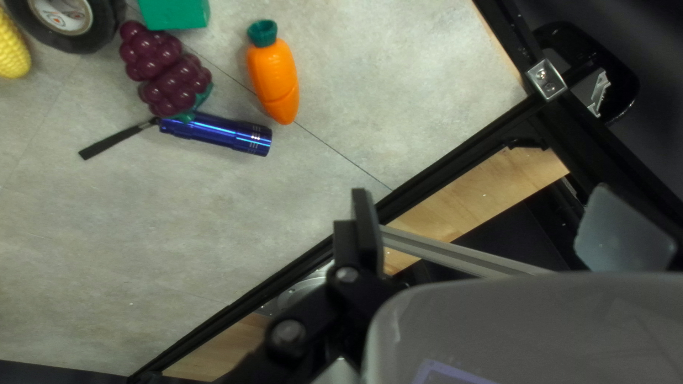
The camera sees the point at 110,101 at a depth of 300 mm.
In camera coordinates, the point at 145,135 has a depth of 327 mm.
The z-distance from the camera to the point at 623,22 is 340 mm.
